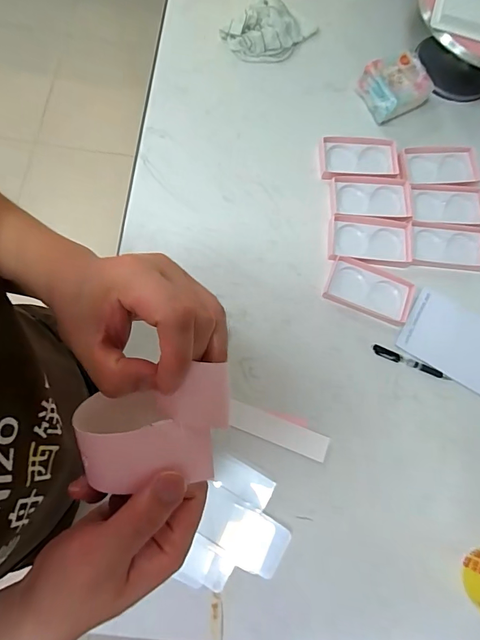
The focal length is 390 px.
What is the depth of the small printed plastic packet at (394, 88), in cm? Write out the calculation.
Edge pixels: (362, 101), (424, 68)
Real size ≈ 14.2 cm
Size in pixels = √((424 − 362)² + (101 − 68)²) = 70 px
Depth = focal length × real size ÷ size in pixels = 390 × 14.2 ÷ 70 = 79.1 cm
